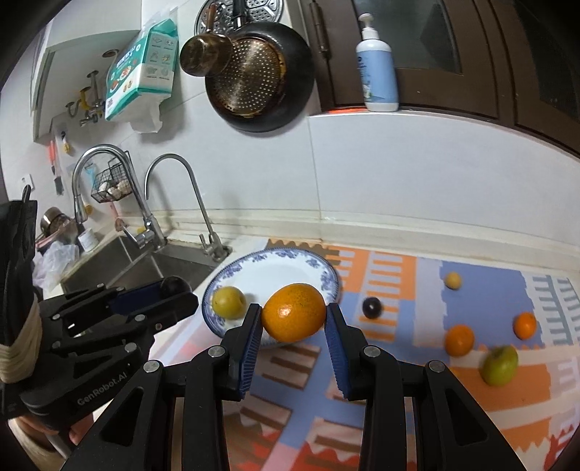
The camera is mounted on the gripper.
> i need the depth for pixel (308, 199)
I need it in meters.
The camera is 0.438 m from pixel (308, 199).
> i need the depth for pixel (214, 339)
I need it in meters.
The camera is 0.287 m from pixel (214, 339).
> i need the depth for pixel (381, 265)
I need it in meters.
The camera is 0.364 m from pixel (381, 265).
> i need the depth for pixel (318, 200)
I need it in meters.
The camera is 0.431 m from pixel (318, 200).
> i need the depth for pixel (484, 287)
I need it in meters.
The camera is 0.267 m from pixel (484, 287).
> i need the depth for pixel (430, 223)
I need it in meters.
The camera is 0.355 m from pixel (430, 223).
